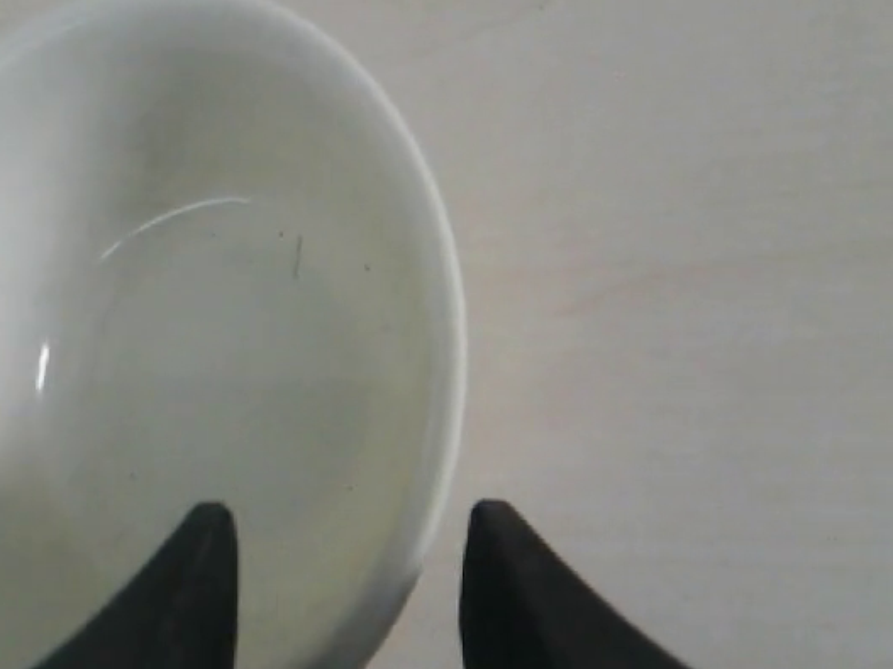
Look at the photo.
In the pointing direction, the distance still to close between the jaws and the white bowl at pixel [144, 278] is 7.3 centimeters.
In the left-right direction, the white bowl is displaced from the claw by 4.4 centimeters to the left.
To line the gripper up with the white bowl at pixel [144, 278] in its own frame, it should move 4.4 centimeters to the left and 2.2 centimeters up.
